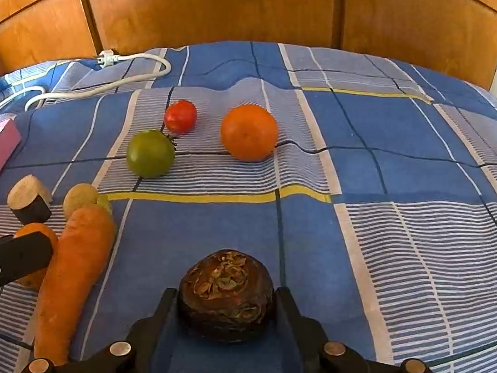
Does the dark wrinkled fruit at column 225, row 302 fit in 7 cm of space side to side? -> Yes
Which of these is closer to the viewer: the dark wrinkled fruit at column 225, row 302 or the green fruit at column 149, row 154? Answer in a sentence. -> Of the dark wrinkled fruit at column 225, row 302 and the green fruit at column 149, row 154, the one in front from the camera's view is the dark wrinkled fruit.
